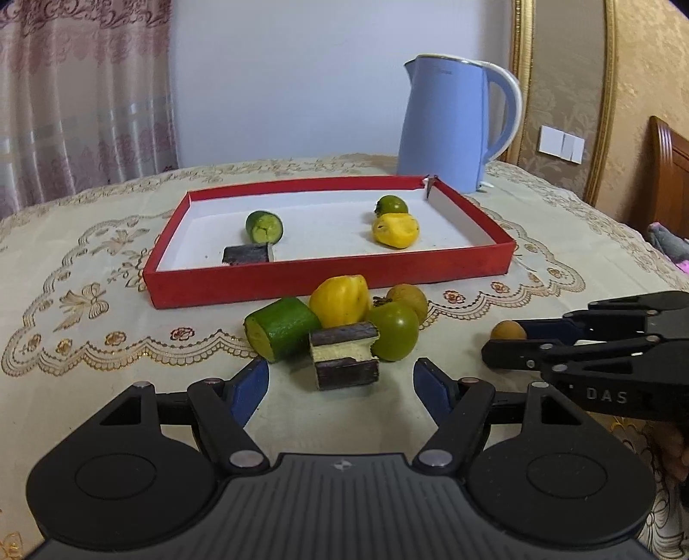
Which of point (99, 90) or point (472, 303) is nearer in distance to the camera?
point (472, 303)

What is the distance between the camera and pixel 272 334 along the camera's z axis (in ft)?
0.573

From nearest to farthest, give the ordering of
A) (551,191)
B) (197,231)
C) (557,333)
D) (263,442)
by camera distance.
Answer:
(263,442), (557,333), (197,231), (551,191)

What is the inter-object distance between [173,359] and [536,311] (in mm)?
285

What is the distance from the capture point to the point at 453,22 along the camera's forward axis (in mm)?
738

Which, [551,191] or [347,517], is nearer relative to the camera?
[347,517]

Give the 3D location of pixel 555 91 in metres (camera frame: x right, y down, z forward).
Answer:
(0.668, -0.610, 0.705)

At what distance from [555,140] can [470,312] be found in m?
0.938

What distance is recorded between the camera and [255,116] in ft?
3.477

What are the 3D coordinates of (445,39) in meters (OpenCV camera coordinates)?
(0.339, -0.809, 0.784)

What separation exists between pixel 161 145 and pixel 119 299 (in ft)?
3.866

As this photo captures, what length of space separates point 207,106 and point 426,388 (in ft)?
4.311

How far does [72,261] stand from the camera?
0.276m

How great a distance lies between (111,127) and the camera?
0.825 meters

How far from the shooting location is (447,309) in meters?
0.244

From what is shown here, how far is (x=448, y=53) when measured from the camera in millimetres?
815

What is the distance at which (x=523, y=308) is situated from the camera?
247 mm

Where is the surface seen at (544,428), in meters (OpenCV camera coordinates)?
(0.049, 0.035, 0.062)

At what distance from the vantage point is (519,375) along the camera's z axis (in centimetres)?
18.5

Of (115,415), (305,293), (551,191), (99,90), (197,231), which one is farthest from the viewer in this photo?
(99,90)

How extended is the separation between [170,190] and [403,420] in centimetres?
48.5

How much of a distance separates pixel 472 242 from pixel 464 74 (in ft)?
0.958

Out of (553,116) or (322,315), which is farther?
(553,116)
